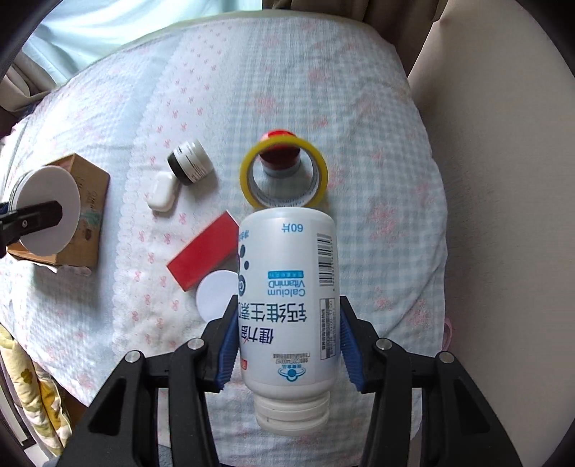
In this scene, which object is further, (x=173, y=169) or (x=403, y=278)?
(x=403, y=278)

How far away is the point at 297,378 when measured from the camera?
0.253 feet

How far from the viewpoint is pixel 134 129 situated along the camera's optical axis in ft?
0.992

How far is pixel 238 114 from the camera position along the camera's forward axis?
30.5 centimetres

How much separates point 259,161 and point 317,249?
24.8 centimetres

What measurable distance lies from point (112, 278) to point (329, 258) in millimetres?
370

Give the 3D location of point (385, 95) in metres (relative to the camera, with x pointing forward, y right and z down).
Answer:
(0.315, 0.186, -0.287)

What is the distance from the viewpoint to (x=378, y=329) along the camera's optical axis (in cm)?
27.4

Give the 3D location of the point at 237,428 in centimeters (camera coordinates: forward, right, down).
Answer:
(25.7, -8.1, 29.3)

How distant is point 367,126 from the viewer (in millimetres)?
303

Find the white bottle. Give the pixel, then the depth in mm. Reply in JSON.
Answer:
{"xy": [287, 305], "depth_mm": 84}

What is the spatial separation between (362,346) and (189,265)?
0.778 feet

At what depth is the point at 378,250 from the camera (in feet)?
0.940

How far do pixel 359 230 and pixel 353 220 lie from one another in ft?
0.054

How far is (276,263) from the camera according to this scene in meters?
0.088

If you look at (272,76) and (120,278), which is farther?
(272,76)

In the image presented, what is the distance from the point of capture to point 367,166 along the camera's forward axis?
0.296m

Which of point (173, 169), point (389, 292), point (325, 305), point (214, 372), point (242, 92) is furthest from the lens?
point (242, 92)
